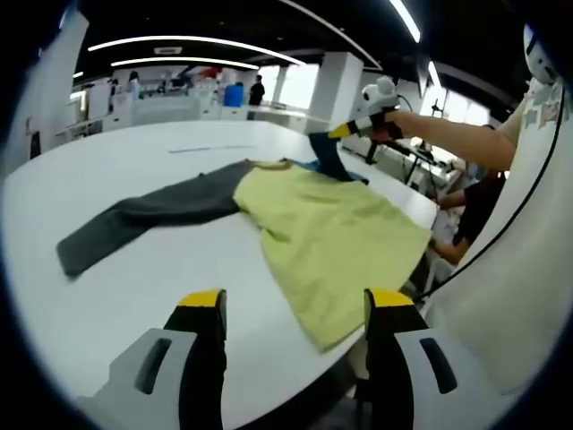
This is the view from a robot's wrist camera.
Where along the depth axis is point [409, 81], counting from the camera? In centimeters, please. 313.8 cm
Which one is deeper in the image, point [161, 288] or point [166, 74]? point [166, 74]
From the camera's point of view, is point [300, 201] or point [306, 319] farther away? point [300, 201]
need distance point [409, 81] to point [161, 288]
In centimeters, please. 527.8 cm
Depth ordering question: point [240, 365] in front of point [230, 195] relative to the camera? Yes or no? yes
